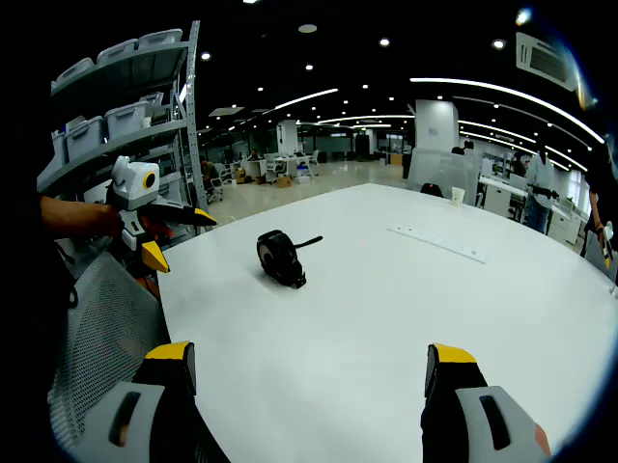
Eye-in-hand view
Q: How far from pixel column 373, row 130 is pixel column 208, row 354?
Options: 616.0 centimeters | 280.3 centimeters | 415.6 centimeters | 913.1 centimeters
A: 616.0 centimeters
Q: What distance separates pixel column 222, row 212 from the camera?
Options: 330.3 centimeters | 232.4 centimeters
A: 330.3 centimeters
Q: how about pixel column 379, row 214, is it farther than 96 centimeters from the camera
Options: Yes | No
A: No
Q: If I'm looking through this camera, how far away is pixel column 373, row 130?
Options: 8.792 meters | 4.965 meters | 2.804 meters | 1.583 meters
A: 4.965 meters
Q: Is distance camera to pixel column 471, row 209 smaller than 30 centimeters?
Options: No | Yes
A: No
